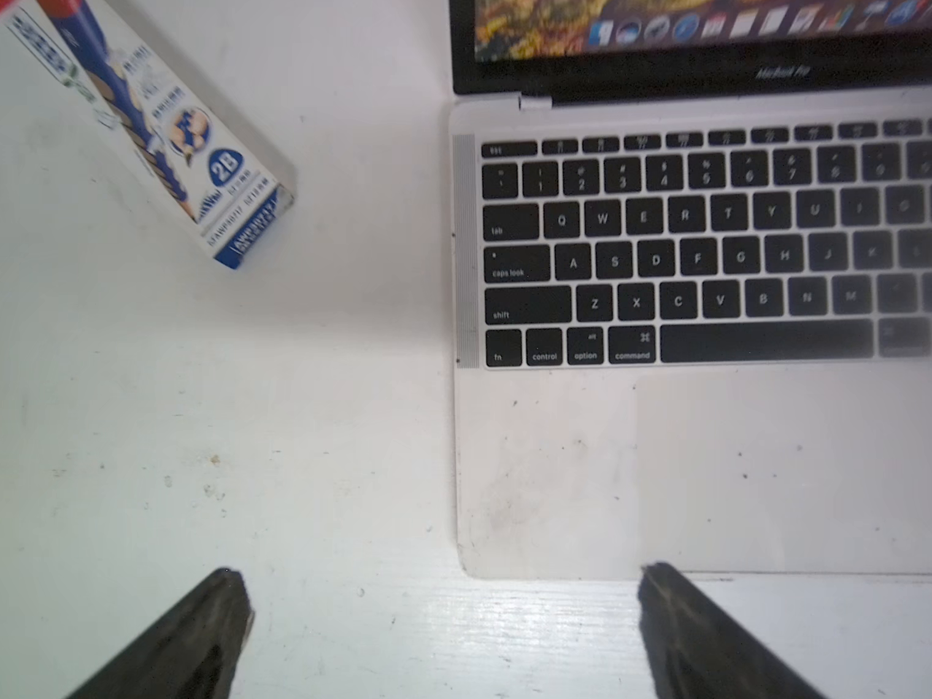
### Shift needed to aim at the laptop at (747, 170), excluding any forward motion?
141 millimeters right, then 71 millimeters up

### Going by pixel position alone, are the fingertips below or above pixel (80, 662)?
above

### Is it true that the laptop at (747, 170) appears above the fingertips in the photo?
yes

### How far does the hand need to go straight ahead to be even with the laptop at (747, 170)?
144 millimeters

